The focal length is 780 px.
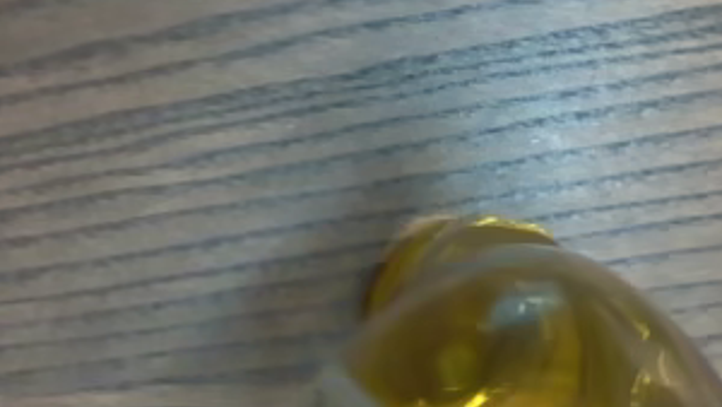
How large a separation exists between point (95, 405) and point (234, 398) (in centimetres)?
3.4

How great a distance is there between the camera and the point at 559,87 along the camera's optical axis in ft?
0.639

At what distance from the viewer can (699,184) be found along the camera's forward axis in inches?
7.57

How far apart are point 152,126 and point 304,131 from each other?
0.121ft

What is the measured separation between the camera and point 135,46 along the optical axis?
20.2 centimetres

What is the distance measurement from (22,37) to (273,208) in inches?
2.90

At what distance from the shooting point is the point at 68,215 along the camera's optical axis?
0.667 feet

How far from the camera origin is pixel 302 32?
20.0 centimetres

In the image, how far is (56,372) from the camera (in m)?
0.203

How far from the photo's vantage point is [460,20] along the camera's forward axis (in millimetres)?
197

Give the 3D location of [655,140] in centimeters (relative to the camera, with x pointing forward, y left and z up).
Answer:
(19.3, -7.6, 1.6)

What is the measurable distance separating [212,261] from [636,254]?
107 millimetres

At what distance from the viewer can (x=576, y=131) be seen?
19.5 centimetres

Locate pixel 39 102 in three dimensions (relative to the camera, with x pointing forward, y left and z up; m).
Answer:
(0.204, 0.077, 0.025)

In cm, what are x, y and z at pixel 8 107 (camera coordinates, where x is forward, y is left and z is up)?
(20.4, 8.5, 2.4)

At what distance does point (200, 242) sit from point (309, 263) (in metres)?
0.027

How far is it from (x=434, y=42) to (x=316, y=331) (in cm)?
7.8

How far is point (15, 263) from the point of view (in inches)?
8.03
